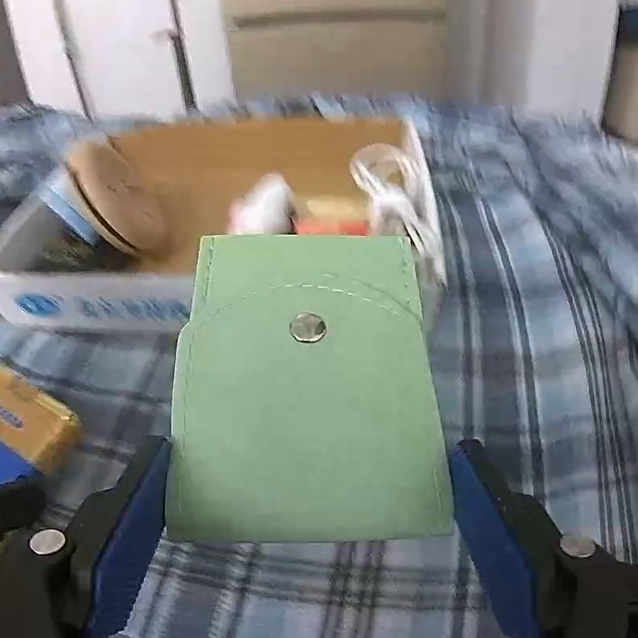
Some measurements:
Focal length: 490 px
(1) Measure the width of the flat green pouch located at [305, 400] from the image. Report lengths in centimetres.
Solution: 6.8 cm
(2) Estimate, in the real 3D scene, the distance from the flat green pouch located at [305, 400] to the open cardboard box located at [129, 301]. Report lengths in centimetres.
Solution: 13.2 cm
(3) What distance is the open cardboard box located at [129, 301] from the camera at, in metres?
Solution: 0.221 m
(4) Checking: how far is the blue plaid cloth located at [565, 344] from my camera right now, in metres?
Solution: 0.216 m
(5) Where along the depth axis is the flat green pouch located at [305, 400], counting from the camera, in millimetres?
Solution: 122 mm
